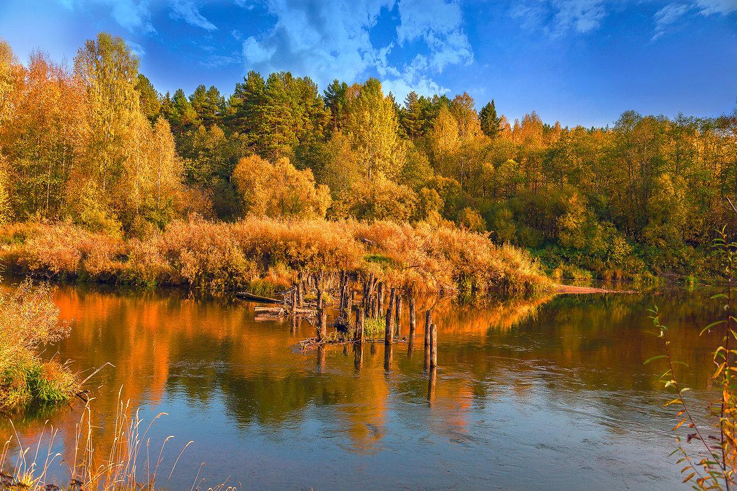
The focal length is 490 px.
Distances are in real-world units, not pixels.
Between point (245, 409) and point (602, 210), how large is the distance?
1678 inches

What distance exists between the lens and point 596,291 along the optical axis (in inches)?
1356

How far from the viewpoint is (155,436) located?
9.53m

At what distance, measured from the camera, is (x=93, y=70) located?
44.0 meters

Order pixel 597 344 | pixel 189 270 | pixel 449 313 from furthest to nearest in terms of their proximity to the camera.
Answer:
pixel 189 270 → pixel 449 313 → pixel 597 344

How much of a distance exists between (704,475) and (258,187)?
39579 millimetres

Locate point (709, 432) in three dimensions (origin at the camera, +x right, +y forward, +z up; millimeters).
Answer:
(7068, 10148, -3874)

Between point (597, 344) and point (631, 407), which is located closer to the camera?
point (631, 407)

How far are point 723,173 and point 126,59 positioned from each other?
179ft

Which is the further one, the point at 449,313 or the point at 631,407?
the point at 449,313

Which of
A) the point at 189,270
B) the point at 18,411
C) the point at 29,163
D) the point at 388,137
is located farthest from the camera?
the point at 388,137

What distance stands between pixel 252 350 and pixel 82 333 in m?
6.43

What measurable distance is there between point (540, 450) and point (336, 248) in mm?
22203

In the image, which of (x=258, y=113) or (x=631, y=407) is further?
(x=258, y=113)

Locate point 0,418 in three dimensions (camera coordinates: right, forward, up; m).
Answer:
(-7.29, 9.72, -3.43)

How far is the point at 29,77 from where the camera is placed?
43094mm

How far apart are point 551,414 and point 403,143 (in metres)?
50.9

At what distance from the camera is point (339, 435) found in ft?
32.1

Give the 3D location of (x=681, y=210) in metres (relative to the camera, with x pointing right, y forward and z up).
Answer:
(26.73, 41.84, 3.02)

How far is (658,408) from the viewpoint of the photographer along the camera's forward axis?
11742mm

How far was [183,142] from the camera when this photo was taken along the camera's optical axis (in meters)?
59.6

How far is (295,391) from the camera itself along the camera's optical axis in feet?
39.5

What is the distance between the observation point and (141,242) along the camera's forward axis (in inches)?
1328
